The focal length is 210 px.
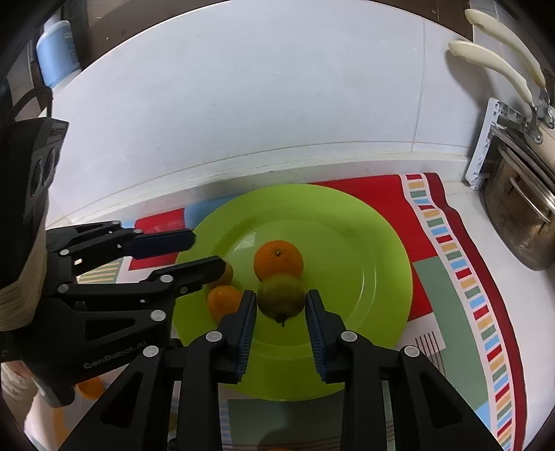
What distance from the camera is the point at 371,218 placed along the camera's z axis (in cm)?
20.1

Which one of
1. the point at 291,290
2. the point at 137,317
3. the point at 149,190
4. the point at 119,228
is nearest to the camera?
the point at 137,317

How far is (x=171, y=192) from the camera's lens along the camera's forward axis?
0.237 metres

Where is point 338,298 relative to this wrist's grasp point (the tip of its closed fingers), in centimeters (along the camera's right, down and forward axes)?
(4.7, 1.3, 3.8)

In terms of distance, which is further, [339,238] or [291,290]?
[339,238]

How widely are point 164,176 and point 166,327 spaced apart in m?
0.216

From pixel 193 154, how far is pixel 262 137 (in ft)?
0.270

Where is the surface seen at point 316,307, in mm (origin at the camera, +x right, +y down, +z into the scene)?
(16, 32, 93)

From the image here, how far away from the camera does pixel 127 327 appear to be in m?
0.067

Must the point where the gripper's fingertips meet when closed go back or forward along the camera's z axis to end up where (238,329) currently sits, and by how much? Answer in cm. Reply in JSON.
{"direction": "back", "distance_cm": 4.9}

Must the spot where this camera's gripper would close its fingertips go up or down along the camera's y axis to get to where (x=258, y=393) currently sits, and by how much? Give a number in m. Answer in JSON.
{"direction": "down", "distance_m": 0.067}

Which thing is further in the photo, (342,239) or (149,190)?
(149,190)

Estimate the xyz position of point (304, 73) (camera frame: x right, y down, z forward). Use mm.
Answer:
(23, -163, 164)

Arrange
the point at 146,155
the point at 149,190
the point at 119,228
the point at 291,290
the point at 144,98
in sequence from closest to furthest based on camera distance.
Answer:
the point at 291,290 → the point at 119,228 → the point at 144,98 → the point at 146,155 → the point at 149,190

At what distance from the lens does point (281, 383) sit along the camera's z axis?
12.1 centimetres

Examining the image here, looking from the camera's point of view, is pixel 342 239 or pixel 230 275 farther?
pixel 342 239

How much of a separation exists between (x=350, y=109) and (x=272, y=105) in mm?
86

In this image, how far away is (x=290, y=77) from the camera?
0.167 meters

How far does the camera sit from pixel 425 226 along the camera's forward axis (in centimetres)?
20.9

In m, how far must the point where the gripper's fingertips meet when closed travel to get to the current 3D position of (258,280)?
0.063

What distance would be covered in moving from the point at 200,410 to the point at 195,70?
241 mm

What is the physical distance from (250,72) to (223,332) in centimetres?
21.3

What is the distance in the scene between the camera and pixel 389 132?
218 millimetres

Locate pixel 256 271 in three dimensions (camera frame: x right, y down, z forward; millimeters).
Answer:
(-20, 27, 173)

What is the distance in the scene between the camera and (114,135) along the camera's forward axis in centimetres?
17.4

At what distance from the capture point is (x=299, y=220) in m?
0.226

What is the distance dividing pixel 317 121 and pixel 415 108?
0.132 meters
